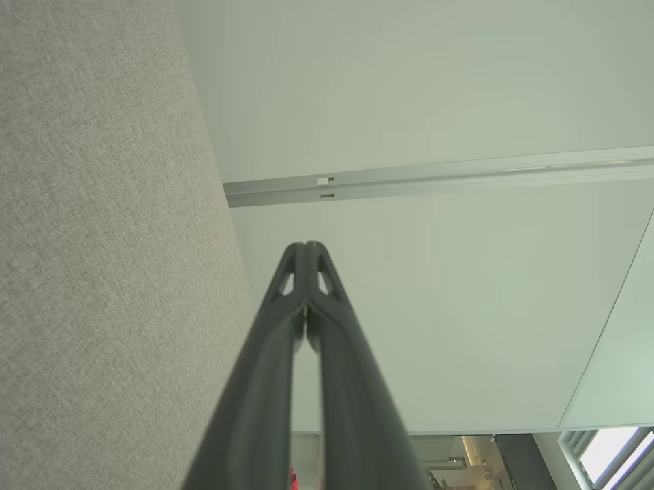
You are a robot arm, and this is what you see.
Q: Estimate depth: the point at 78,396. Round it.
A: roughly 7 inches
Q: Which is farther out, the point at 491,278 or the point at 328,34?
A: the point at 491,278
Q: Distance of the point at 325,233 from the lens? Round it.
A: roughly 33 inches
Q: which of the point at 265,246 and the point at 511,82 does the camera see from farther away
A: the point at 265,246
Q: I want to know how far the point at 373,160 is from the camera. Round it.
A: roughly 28 inches
